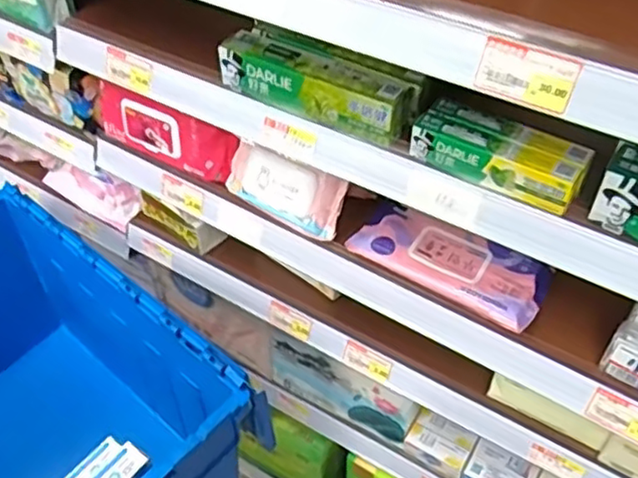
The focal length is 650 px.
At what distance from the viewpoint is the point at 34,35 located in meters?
0.860

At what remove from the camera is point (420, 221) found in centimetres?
77.6

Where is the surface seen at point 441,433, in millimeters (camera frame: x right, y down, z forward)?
(201, 319, 1073)

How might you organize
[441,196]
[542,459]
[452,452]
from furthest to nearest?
[452,452], [542,459], [441,196]

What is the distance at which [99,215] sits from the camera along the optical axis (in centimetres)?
112.3

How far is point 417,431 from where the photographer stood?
3.557 ft

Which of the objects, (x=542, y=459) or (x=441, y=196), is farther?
(x=542, y=459)

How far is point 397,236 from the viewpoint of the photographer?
0.759 m

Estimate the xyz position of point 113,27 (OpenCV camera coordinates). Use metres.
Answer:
(-0.279, -0.288, 0.887)

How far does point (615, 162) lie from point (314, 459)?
0.940m

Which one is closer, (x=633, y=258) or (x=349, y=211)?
(x=633, y=258)

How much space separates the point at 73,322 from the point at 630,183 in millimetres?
1188

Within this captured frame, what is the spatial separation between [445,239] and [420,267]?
5.3 centimetres

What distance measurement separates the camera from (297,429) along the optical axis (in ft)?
4.103

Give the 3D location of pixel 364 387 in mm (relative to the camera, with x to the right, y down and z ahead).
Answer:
(74, 241, 1062)

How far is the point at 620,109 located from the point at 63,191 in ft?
3.265

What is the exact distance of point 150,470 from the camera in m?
0.799

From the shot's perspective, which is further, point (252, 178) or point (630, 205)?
point (252, 178)

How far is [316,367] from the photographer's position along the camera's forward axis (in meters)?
1.099

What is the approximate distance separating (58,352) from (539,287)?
3.360 feet

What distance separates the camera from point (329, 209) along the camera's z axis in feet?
2.554

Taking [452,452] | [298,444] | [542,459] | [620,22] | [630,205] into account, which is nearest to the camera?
[630,205]

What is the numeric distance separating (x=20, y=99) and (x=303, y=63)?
612 mm
